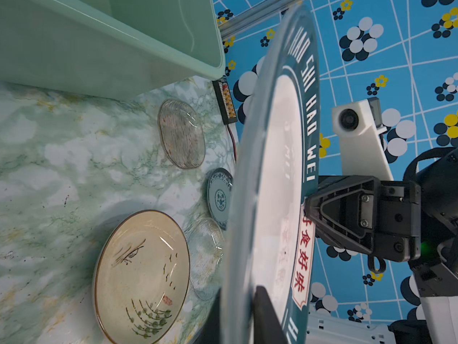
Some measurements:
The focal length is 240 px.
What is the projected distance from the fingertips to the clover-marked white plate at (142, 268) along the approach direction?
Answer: about 8.3 in
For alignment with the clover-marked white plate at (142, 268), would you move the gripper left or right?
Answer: left
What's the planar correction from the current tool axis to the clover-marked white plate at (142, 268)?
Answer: left 6.0 in / down 8.9 in
